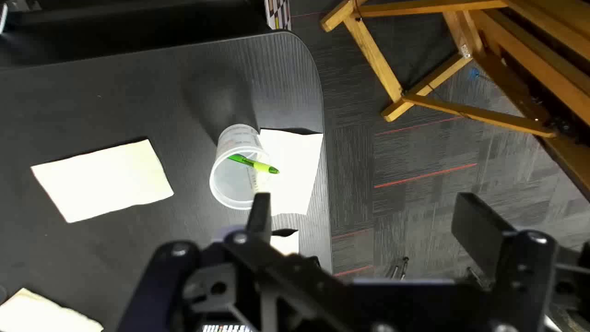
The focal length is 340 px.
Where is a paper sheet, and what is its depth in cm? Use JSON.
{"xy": [111, 179], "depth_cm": 51.6}
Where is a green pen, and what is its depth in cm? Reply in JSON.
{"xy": [261, 167], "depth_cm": 45.3}
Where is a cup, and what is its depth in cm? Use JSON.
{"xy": [236, 180], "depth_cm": 50.6}
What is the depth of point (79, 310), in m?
0.635
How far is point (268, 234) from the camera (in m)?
0.139
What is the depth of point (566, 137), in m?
1.061
